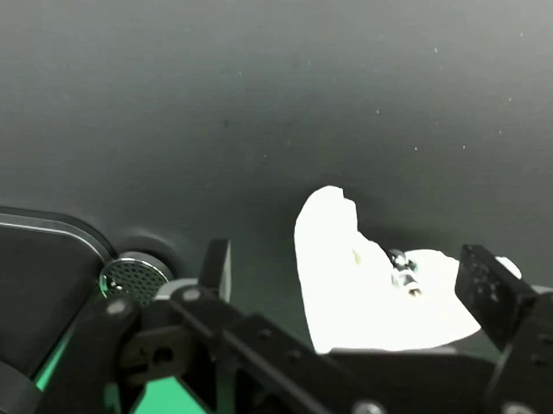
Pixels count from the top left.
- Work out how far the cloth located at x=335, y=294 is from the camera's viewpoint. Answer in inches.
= 12.7
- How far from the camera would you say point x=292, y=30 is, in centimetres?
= 37.8
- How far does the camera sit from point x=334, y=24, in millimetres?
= 373
